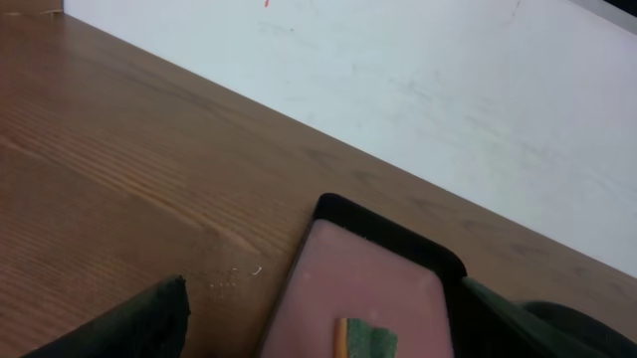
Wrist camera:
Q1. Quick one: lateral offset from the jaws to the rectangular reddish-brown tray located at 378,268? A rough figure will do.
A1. Looks like 6 centimeters right.

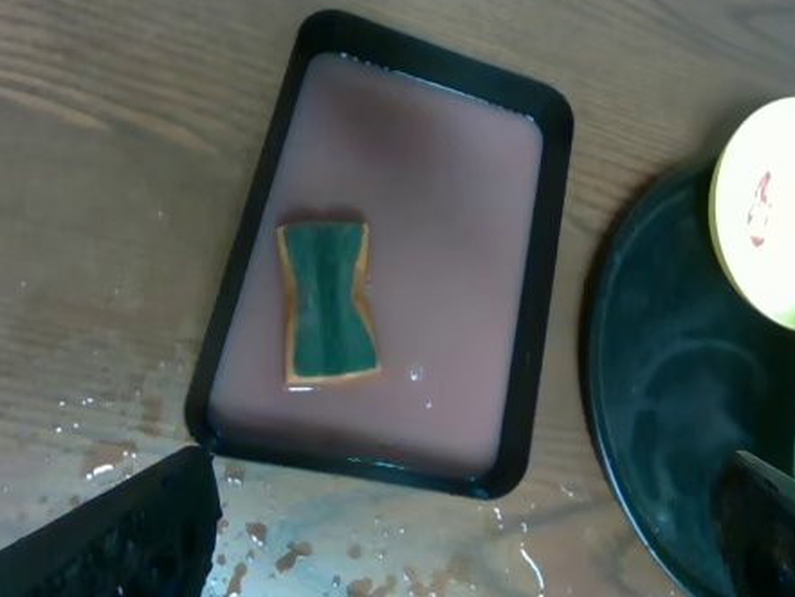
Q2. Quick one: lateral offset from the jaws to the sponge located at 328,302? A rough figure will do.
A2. Looks like 8 centimeters left.

